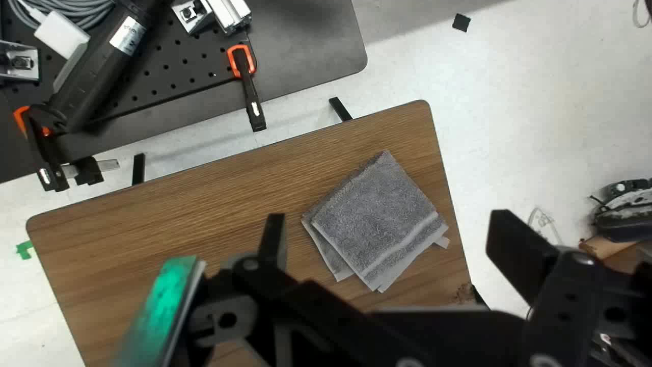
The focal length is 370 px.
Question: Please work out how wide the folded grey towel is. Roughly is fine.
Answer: Roughly 8 inches.

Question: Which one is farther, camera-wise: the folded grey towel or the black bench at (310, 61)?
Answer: The folded grey towel.

